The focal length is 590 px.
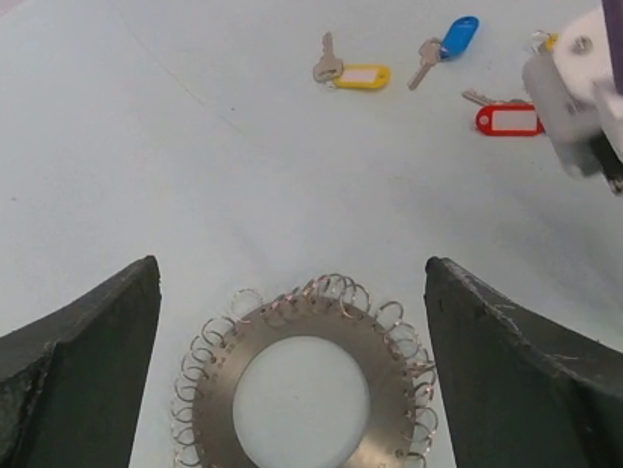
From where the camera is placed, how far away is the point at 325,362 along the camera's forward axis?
14.81 inches

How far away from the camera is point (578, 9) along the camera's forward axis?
458 mm

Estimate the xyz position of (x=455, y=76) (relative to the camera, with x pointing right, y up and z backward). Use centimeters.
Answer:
(11.1, 12.2, -45.3)

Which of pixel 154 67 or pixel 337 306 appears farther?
pixel 154 67

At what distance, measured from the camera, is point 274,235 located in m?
0.424

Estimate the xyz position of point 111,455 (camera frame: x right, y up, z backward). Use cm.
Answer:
(-3.8, -4.2, -11.3)

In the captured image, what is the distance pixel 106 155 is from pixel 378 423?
12.14 inches

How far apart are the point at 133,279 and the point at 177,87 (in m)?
0.412

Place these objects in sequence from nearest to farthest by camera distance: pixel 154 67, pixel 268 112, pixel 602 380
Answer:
pixel 602 380 → pixel 268 112 → pixel 154 67

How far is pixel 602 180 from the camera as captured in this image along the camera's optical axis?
393 mm

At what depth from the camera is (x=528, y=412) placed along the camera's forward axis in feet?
0.288

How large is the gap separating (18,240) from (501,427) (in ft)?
1.494

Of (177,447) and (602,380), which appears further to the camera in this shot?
(177,447)

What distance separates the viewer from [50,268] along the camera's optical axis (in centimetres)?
45.0

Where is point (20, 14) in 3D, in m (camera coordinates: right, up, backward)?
(-0.307, 0.231, -0.599)

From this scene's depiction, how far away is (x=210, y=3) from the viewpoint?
547 mm

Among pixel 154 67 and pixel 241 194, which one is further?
pixel 154 67

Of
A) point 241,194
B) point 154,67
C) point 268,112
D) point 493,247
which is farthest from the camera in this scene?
point 154,67

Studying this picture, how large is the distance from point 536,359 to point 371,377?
285 millimetres

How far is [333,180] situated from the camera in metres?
0.434

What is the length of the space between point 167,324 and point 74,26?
13.53 inches

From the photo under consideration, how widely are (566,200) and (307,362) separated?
0.655 ft

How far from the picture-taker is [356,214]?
1.372 ft
